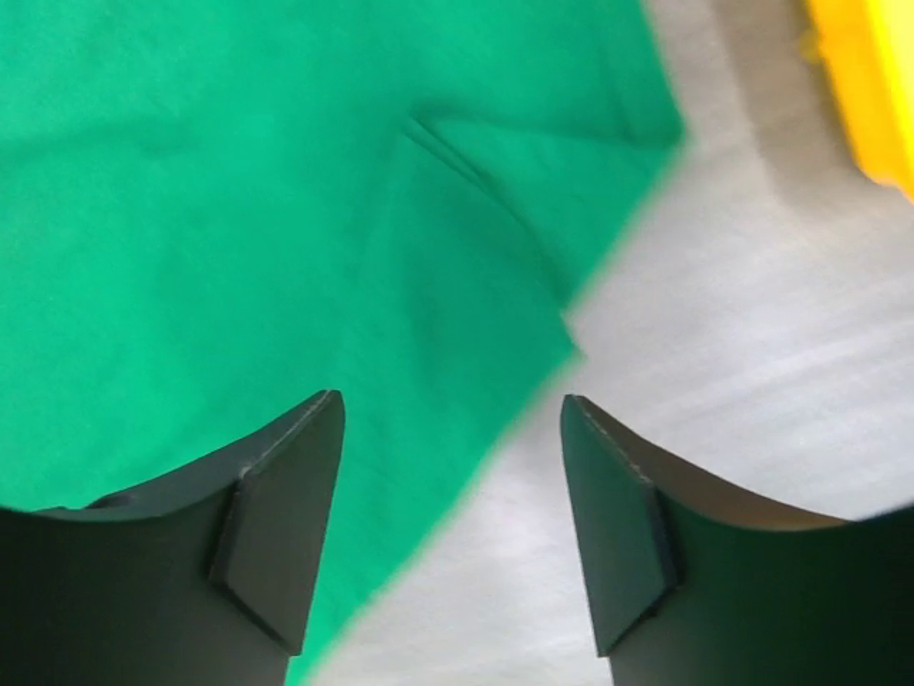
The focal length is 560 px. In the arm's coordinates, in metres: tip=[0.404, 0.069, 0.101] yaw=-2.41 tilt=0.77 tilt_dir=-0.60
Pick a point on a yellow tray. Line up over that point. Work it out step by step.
Yellow tray: pixel (864, 36)
Spot straight below the gripper: (496, 360)
Gap right in the picture ≈ 0.104 m
Gap up in the picture ≈ 0.098 m
Picture right, in the arm's axes = (cos(yaw), sin(yaw)) = (cos(-2.41), sin(-2.41)) = (-0.744, -0.668)
Picture up, in the arm's axes = (-sin(yaw), cos(yaw)) = (0.668, -0.744)
Move = gap right × picture right + gap up × picture up = 0.104 × (-0.744, -0.668) + 0.098 × (0.668, -0.744) = (-0.012, -0.142) m
Goal = tip + move = (0.404, 0.069) + (-0.012, -0.142) = (0.392, -0.073) m
Distance to move = √((-0.012)² + (-0.142)²) = 0.143 m
Already lined up (within 0.02 m)? 0.143 ≥ 0.02, so no
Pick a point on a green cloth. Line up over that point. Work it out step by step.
Green cloth: pixel (272, 200)
Spot straight below the gripper: (496, 360)
Gap right in the picture ≈ -0.096 m
Gap up in the picture ≈ 0.064 m
Picture right, in the arm's axes = (cos(yaw), sin(yaw)) = (cos(-2.41), sin(-2.41)) = (-0.744, -0.668)
Picture up, in the arm's axes = (-sin(yaw), cos(yaw)) = (0.668, -0.744)
Move = gap right × picture right + gap up × picture up = -0.096 × (-0.744, -0.668) + 0.064 × (0.668, -0.744) = (0.114, 0.017) m
Goal = tip + move = (0.404, 0.069) + (0.114, 0.017) = (0.518, 0.086) m
Distance to move = √(0.114² + 0.017²) = 0.115 m
Already lined up (within 0.02 m)? 0.115 ≥ 0.02, so no
